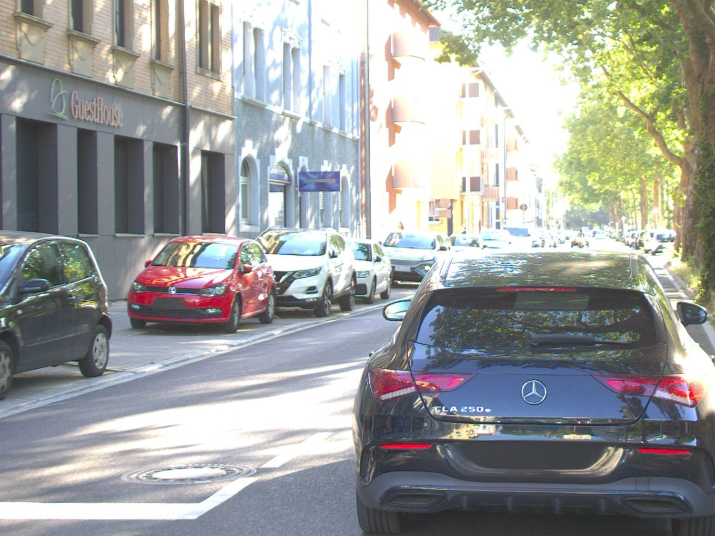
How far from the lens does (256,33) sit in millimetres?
41783

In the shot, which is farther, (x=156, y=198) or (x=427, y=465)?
(x=156, y=198)

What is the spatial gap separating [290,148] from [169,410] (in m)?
32.1

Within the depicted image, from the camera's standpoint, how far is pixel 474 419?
6.81 metres

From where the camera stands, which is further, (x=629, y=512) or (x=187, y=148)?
(x=187, y=148)

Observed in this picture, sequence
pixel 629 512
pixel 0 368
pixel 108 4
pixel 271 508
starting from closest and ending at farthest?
pixel 629 512
pixel 271 508
pixel 0 368
pixel 108 4

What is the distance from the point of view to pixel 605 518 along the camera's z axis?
6.62 meters

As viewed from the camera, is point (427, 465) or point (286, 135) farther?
point (286, 135)

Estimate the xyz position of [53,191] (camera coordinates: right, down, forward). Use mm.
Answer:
(-5475, -1366, 28535)

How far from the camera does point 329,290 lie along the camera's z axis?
2836cm

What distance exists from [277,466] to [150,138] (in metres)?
23.6

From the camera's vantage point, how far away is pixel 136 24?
3279 centimetres

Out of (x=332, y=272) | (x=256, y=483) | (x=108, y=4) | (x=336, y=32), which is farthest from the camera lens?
(x=336, y=32)

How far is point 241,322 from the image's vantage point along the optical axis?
2407 cm

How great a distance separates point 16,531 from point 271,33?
3658cm

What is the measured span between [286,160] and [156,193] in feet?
39.3

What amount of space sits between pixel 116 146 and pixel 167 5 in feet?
17.1

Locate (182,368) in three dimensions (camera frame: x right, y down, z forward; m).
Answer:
(-2.04, 1.16, 18.47)

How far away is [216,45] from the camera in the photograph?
125ft

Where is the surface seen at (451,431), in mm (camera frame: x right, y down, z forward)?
(399, 691, 6750)

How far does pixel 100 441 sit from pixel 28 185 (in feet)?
49.8

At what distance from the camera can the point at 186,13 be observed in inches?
1406

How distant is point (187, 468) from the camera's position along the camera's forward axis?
1042cm
